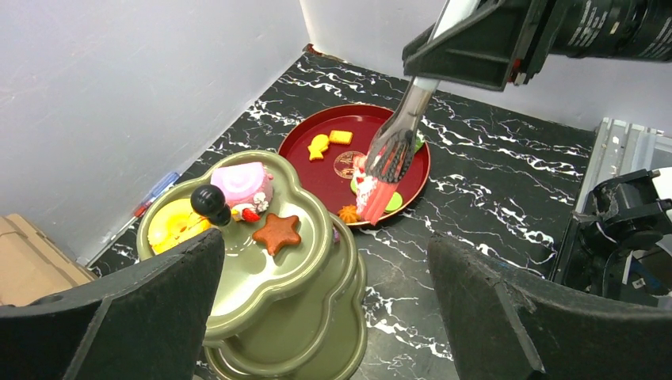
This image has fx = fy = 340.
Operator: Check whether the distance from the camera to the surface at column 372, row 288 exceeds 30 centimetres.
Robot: Yes
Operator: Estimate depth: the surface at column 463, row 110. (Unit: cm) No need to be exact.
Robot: Around 74 centimetres
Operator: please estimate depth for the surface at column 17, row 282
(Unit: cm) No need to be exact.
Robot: Around 39 centimetres
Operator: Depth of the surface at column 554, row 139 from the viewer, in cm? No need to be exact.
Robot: Around 67 centimetres
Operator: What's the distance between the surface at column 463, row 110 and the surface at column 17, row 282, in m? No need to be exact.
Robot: Around 0.79 metres
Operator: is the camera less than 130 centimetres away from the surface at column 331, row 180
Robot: Yes
